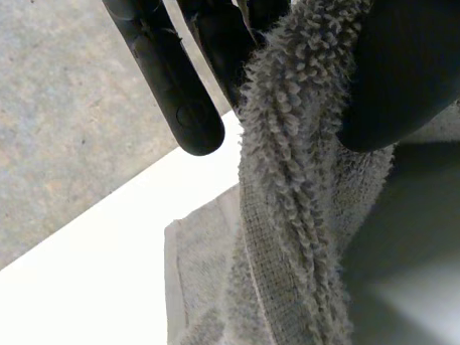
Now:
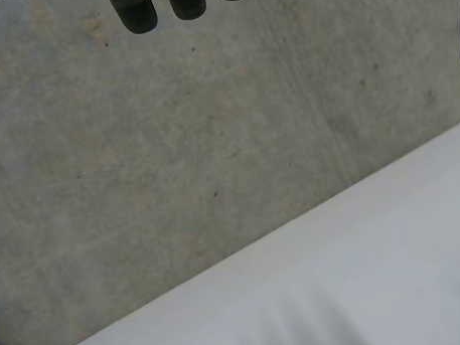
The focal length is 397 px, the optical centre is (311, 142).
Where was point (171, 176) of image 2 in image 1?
[33, 129]
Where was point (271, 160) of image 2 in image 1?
[135, 104]
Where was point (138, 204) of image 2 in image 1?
[1, 160]
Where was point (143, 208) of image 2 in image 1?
[8, 163]
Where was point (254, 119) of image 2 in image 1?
[111, 67]
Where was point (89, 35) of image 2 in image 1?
out of view
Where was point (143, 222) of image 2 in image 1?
[11, 176]
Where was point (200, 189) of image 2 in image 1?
[67, 138]
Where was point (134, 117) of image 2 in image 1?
out of view
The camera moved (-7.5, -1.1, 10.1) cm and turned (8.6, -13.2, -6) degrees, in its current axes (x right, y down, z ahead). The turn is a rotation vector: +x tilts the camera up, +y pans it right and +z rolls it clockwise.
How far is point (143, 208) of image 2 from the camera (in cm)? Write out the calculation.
Same point in image 1: (8, 163)
Lens distortion: too large to triangulate
Depth by eye ~ 60.1 cm
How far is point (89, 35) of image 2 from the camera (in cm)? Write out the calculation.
Same point in image 1: out of view, so can't triangulate
Depth by eye ~ 57.1 cm
